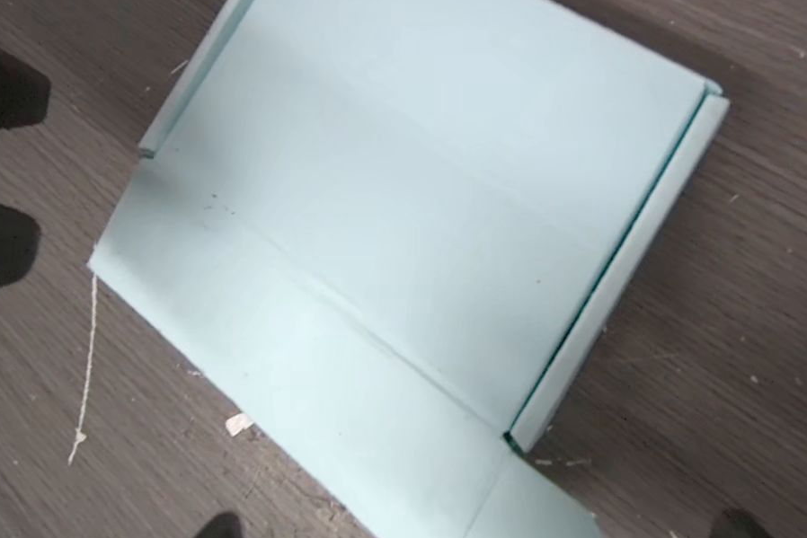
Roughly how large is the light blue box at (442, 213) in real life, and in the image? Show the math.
Actual size ≈ 14.0 cm
Edges: (312, 476), (549, 1)
Size in pixels = √((549 - 312)² + (476 - 1)²) = 531 px
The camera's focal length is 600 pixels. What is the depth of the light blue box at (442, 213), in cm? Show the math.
Distance from the camera = focal length · actual size / size in pixels = 600 · 14.0 / 531 = 15.8 cm
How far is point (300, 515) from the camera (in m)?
0.203
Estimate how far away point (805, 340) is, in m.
0.177
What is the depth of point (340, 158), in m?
0.180
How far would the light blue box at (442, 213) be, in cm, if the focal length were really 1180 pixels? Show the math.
Distance from the camera = focal length · actual size / size in pixels = 1180 · 14.0 / 531 = 31.1 cm
